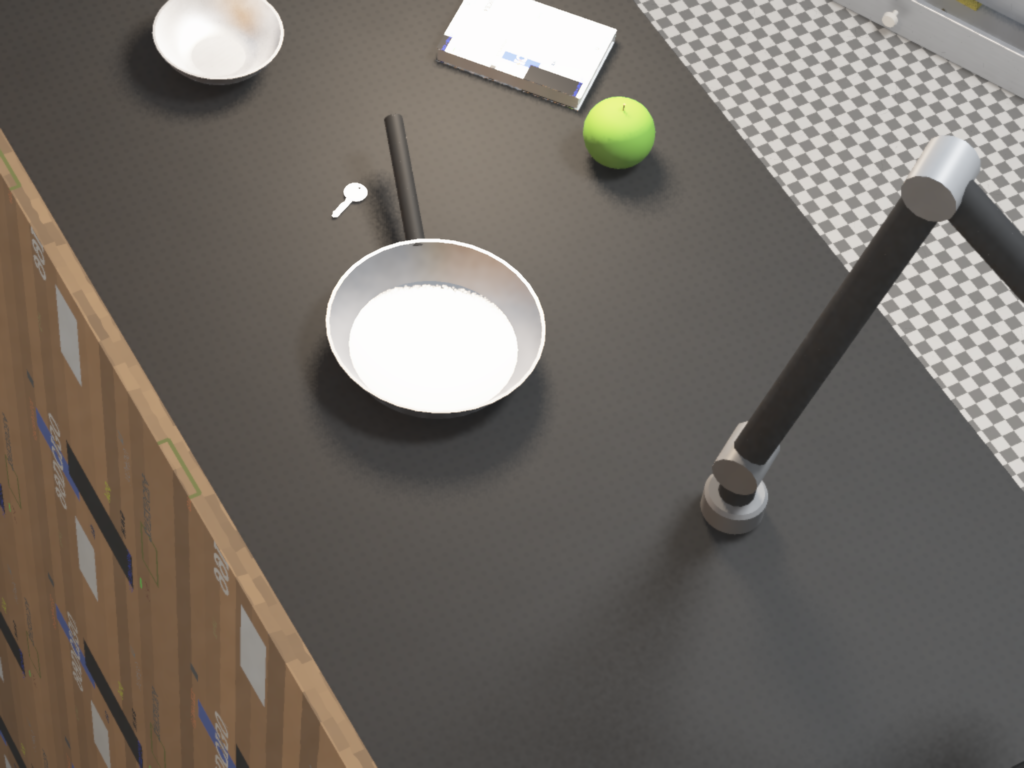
- If I drew a straight line from the book at (527, 48) to the pan at (433, 316), how long would it be? Answer in m.
- 0.42 metres
- From where this photo was taken, how far away is the book at (527, 48)? Answer in m.
- 3.10 metres
- i need the depth for the key at (351, 196)
Answer in m.
- 2.96 metres
- camera to pixel (586, 145) distance pls
Answer in m.
- 3.00 metres
- Identify whichever of pixel (542, 742) and pixel (225, 81) lies farther from the camera.
- pixel (225, 81)
- How much distance separates the camera from the pan at (433, 316)? Answer in m.
- 2.86 metres
- Tell me how far it is between pixel (737, 473) and pixel (765, 404). Answer in m.
- 0.11 metres
- From this vantage point, how far off is pixel (737, 473)? Answer in m.
- 2.65 metres
